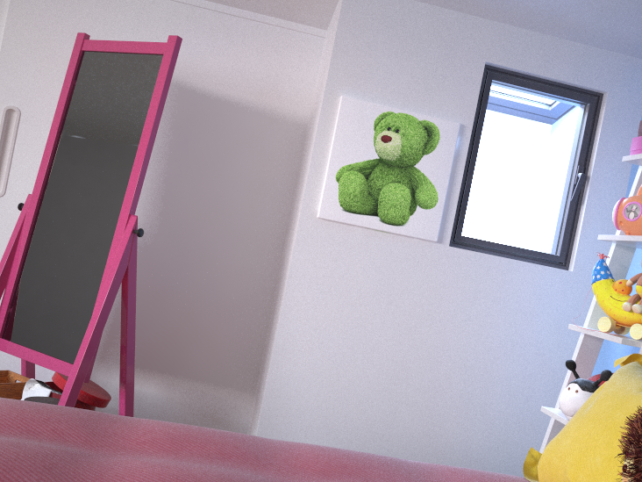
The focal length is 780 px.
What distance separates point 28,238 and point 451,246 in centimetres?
150

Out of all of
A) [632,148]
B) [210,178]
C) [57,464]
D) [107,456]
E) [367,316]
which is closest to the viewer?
[57,464]

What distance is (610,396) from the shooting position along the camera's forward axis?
159cm

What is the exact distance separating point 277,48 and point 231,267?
0.89m

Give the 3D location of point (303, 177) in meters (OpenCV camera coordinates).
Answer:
(-0.07, -0.24, 2.92)

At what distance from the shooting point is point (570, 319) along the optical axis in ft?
9.56

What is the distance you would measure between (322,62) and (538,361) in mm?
1418

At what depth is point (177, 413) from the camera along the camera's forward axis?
10.1 feet

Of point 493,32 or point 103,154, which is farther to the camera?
point 493,32

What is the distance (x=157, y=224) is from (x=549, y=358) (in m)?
1.59

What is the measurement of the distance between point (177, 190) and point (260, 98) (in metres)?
0.49

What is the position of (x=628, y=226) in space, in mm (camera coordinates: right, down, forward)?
(954, -44, 2386)

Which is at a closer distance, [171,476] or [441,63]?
[171,476]

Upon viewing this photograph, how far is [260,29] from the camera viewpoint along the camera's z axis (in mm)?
3099

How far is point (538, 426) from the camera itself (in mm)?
2906

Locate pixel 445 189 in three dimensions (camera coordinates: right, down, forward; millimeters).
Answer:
(455, -188, 2820)

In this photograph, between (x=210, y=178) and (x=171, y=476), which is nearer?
(x=171, y=476)

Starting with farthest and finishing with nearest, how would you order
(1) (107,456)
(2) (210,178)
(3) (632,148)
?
(2) (210,178)
(3) (632,148)
(1) (107,456)

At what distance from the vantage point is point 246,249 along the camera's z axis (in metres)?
3.11

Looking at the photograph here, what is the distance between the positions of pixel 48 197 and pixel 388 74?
1.27m

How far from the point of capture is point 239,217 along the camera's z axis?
3.10 m

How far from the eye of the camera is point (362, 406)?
2811 mm

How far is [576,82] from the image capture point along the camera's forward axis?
290cm
